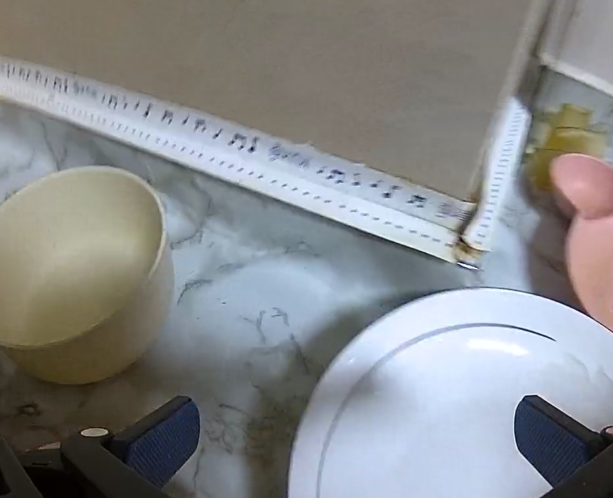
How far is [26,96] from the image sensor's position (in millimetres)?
305

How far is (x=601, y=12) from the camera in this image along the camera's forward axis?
31.3cm

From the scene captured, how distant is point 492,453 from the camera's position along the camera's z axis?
0.216m

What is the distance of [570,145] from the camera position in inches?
13.72

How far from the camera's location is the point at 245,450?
0.720ft

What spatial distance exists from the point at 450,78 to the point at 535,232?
0.177m

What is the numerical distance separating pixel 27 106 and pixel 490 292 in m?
0.326

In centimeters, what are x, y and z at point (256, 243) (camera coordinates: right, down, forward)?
(-2.9, -0.3, 29.1)

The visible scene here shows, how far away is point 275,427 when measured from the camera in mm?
227

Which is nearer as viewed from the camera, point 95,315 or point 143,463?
point 143,463

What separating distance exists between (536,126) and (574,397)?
221mm

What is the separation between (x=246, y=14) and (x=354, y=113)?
6.7cm

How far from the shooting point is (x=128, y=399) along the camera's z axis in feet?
0.762

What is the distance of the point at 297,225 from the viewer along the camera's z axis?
0.265 m

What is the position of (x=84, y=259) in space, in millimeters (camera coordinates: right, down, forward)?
(-135, 5, 281)

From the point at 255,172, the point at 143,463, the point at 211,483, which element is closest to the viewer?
the point at 143,463

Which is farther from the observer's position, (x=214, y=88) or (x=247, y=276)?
(x=247, y=276)

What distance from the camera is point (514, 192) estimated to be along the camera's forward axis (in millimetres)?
337

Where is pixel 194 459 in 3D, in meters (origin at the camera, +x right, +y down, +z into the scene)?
(-0.055, 0.098, 0.215)

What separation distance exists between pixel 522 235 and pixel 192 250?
0.214 meters

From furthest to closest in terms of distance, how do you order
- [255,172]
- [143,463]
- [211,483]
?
[255,172], [211,483], [143,463]

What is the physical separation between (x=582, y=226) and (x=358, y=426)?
0.202 meters

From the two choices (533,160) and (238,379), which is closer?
(238,379)
